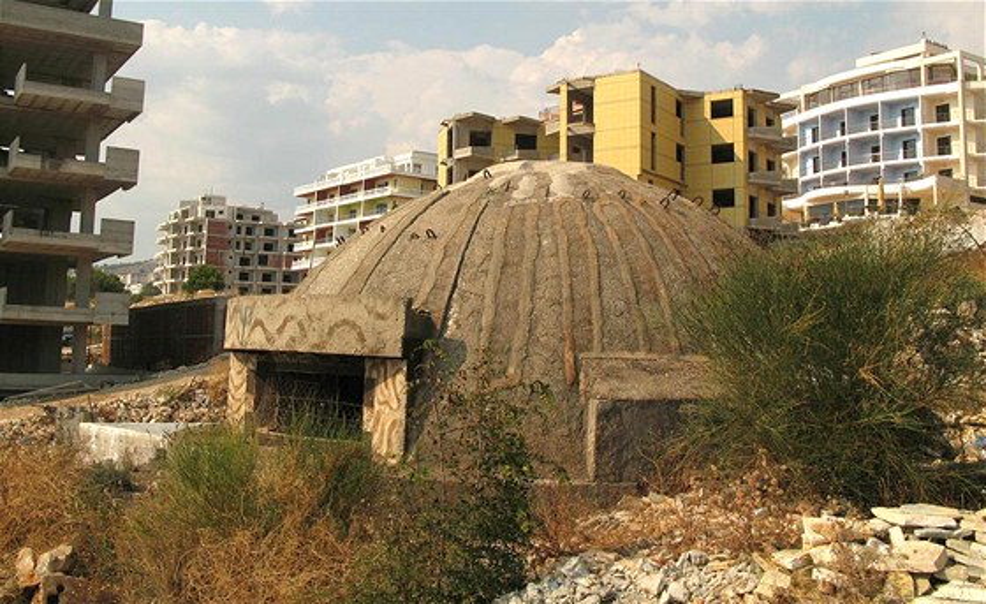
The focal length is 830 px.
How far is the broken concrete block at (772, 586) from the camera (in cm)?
608.8
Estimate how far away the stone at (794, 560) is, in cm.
635.0
